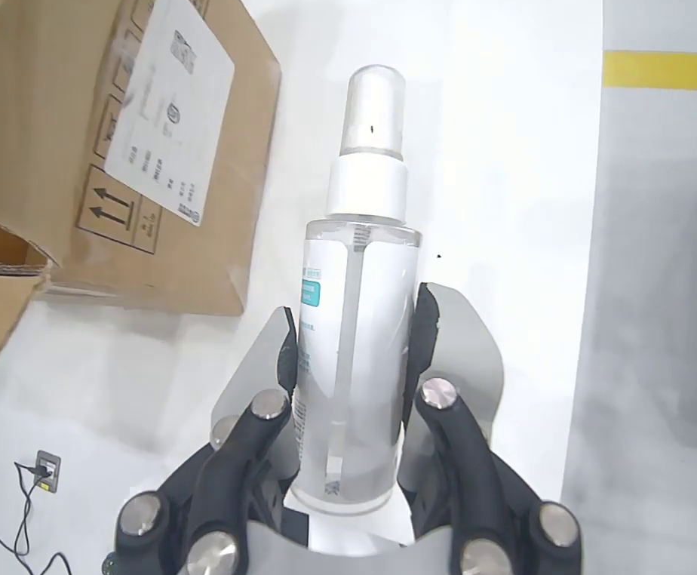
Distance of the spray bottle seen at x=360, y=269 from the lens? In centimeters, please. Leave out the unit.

11

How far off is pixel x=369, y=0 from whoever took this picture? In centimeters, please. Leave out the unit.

34

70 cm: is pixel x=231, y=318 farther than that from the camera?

no

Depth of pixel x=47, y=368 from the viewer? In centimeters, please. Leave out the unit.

37

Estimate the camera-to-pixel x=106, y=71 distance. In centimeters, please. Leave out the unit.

16

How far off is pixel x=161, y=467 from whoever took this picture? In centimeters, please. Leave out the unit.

31

